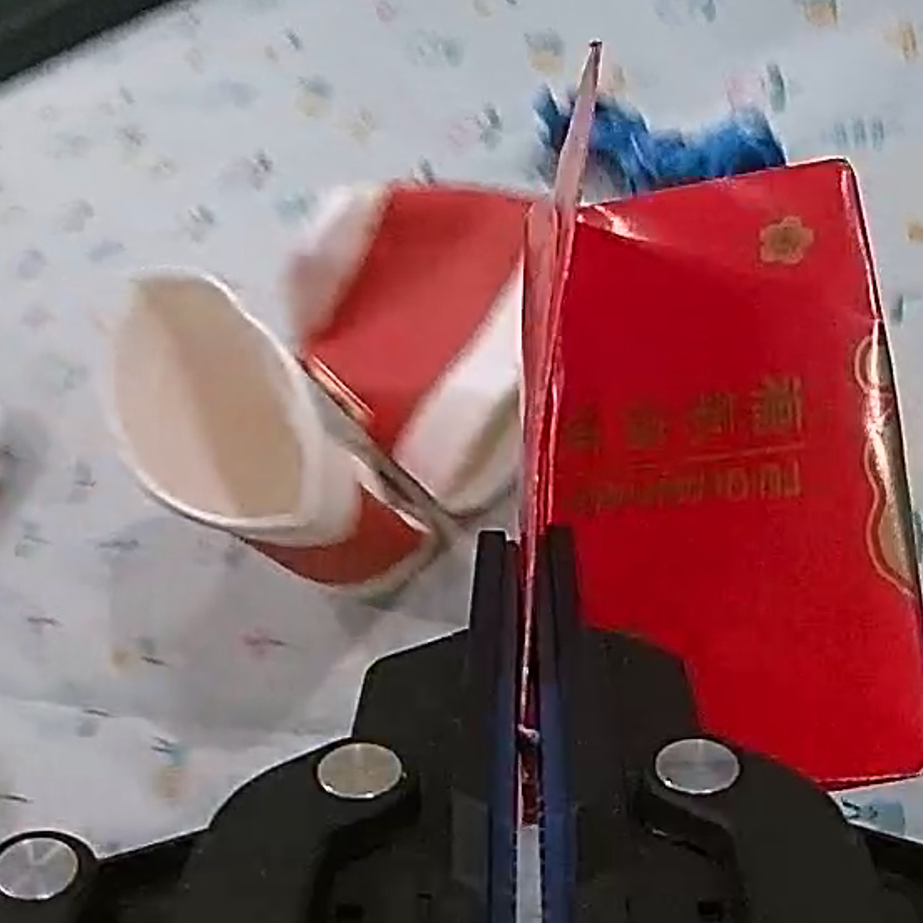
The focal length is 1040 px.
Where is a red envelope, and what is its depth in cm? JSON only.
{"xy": [741, 458], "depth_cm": 14.0}
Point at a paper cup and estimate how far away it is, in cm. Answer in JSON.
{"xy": [256, 433], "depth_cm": 22.2}
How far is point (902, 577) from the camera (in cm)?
12.9
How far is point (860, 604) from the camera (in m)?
0.129
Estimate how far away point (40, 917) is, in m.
0.060
